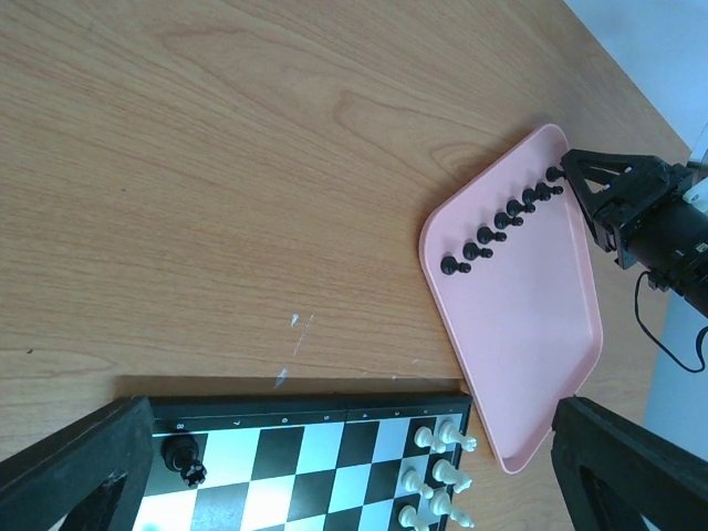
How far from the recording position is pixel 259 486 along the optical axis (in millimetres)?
259

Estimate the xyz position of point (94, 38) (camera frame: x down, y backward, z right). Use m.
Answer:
(-0.106, -0.197, -0.118)

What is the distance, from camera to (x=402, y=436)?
32.8 centimetres

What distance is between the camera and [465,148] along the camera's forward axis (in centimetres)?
35.6

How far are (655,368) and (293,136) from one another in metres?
0.78

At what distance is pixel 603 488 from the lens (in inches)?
3.15

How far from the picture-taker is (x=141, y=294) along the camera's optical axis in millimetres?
222

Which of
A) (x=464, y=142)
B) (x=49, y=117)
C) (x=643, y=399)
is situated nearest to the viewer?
(x=49, y=117)

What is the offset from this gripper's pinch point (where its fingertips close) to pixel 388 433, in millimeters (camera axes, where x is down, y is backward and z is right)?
(88, -224, 28)

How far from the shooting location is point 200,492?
0.776ft

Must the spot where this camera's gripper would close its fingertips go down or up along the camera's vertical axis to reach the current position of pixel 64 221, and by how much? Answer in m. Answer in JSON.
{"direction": "up", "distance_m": 0.056}

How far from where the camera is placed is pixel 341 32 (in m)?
0.27

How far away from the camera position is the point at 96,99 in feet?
0.66

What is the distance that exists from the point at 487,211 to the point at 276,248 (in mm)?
204

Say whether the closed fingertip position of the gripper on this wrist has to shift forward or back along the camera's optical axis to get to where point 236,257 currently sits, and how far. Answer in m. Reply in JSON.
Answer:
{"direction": "forward", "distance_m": 0.156}

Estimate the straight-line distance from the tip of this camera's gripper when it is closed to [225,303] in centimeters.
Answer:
17.2

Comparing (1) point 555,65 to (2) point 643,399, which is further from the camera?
(2) point 643,399

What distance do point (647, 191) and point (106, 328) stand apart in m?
0.38

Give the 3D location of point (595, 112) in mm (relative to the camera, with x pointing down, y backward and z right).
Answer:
(-173, -476, 274)

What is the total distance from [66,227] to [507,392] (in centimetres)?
40.2

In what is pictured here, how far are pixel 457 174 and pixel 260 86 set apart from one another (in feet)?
0.58

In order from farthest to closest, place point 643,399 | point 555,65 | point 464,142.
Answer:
1. point 643,399
2. point 555,65
3. point 464,142

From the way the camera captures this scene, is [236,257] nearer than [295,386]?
Yes

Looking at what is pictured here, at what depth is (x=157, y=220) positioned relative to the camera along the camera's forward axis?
0.731ft

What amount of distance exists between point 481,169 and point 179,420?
299mm

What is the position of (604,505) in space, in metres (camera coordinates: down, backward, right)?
(0.044, -0.079, 0.047)

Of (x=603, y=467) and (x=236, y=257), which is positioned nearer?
(x=603, y=467)
